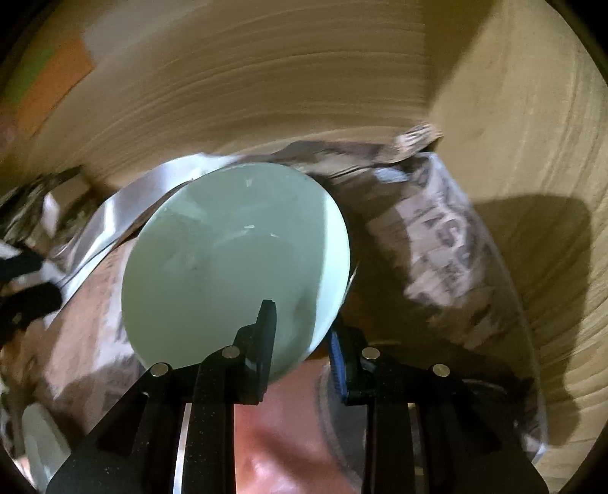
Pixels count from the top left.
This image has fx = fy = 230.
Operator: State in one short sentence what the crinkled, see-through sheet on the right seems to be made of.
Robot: It seems to be made of thin, clear plastic.
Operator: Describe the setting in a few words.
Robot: Inside a tan, curved-walled container with clutter
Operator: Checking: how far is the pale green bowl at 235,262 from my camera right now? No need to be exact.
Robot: 0.18 m
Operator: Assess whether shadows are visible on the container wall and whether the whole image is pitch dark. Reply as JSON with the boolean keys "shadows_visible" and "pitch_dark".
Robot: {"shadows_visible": true, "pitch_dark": false}
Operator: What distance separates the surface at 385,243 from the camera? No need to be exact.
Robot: 0.19 m
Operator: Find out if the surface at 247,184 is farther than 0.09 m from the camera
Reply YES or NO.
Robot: YES
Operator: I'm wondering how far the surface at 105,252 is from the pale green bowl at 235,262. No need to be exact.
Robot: 0.21 m
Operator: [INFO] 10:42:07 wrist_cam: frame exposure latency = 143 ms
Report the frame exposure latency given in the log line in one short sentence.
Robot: The frame exposure latency is 143 ms.
